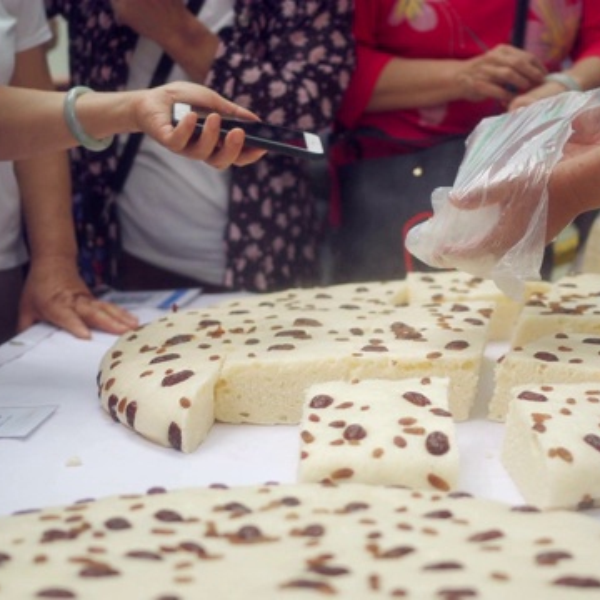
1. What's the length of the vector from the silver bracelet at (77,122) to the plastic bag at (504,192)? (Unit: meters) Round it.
0.4
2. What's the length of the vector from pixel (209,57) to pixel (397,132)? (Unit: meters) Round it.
0.2
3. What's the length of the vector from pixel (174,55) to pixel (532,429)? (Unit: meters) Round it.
0.7
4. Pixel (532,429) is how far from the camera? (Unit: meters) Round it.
1.2
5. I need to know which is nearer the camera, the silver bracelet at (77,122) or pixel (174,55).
silver bracelet at (77,122)
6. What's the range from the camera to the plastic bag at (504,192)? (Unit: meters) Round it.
1.3
